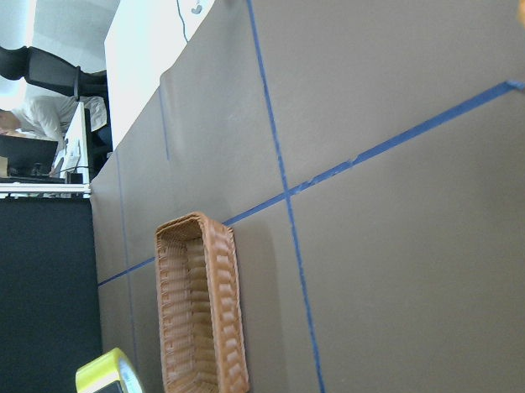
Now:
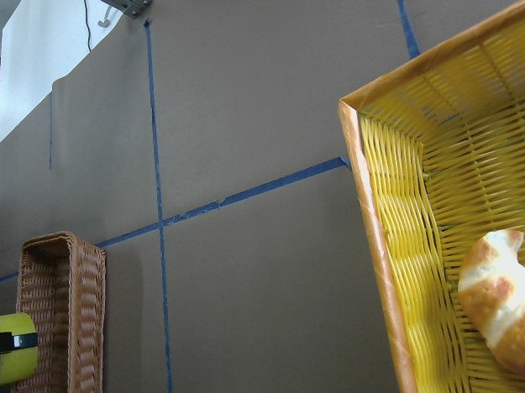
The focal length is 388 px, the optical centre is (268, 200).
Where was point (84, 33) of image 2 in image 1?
[178, 25]
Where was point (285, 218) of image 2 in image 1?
[437, 166]
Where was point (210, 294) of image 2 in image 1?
[352, 259]
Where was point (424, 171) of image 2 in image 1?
out of view
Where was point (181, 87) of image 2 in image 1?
[291, 49]
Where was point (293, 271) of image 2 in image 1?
[455, 224]
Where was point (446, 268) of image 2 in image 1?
out of view
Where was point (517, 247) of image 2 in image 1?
out of view
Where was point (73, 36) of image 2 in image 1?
[169, 31]
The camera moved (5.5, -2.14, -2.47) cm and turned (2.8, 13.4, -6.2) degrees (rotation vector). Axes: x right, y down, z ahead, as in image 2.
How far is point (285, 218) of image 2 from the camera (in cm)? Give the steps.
Same point in image 1: (437, 166)
Lens distortion: small
With the camera's turn undone = (437, 166) rotated by (-2.8, -13.4, 6.2) degrees = (339, 199)
Parallax in x = 339 - 285 = 54 px
Pixels from centre = 339 - 268 = 71 px
Depth = (focal length * move right - pixels from centre * move ahead) / parallax = (388 * 5.5 - 71 * (-2.47)) / 54 = (2134 - (-175.37)) / 54 = 2309.37 / 54 = 42.8 cm
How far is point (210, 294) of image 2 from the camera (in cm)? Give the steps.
Same point in image 1: (352, 259)
Lens distortion: small
With the camera's turn undone = (352, 259) rotated by (-2.8, -13.4, 6.2) degrees = (253, 281)
Parallax in x = 253 - 210 = 43 px
Pixels from centre = 253 - 268 = -15 px
Depth = (focal length * move right - pixels from centre * move ahead) / parallax = (388 * 5.5 - (-15) * (-2.47)) / 43 = (2134 - 37.05) / 43 = 2096.95 / 43 = 48.8 cm
